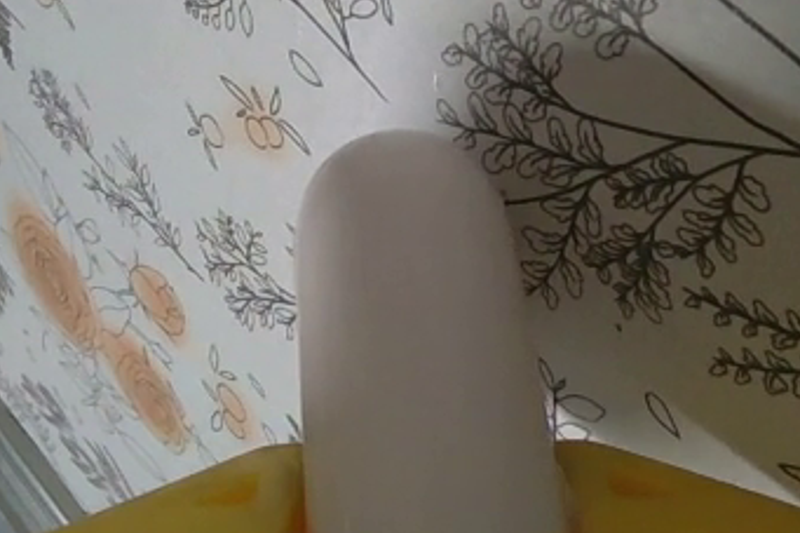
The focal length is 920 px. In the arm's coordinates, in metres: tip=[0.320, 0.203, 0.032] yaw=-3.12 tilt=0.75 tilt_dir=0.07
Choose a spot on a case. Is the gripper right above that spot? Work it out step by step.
Case: at (428, 395)
Where the gripper would land: (563, 369)
Error right in the picture ≈ 0.006 m (as if seen from straight overhead; perspective puts the point's pixel left of the landing spot)
Error up in the picture ≈ 0.022 m (as if seen from straight overhead; perspective puts the point's pixel below the landing spot)
Picture right, in the arm's axes = (cos(yaw), sin(yaw)) = (cos(-3.12), sin(-3.12)) = (-1.000, -0.022)
Picture up, in the arm's axes = (-sin(yaw), cos(yaw)) = (0.022, -1.000)
Move = error right × picture right + error up × picture up = 0.006 × (-1.000, -0.022) + 0.022 × (0.022, -1.000) = (-0.006, -0.022) m
New position = tip + move = (0.320, 0.203) + (-0.006, -0.022) = (0.314, 0.181) m
Distance to move = √((-0.006)² + (-0.022)²) = 0.023 m
Lined up (within 0.02 m)? 0.023 ≥ 0.02, so no
